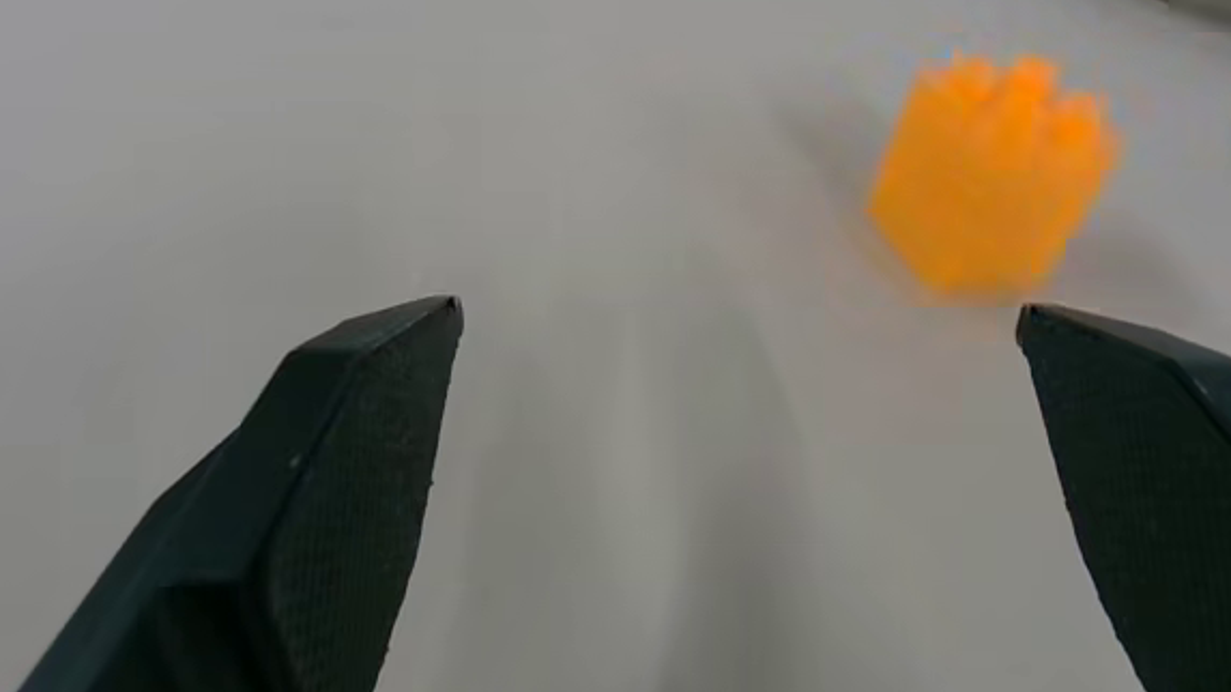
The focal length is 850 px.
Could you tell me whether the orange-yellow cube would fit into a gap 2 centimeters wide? No
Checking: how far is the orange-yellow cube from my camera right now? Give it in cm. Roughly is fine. Roughly 20 centimeters
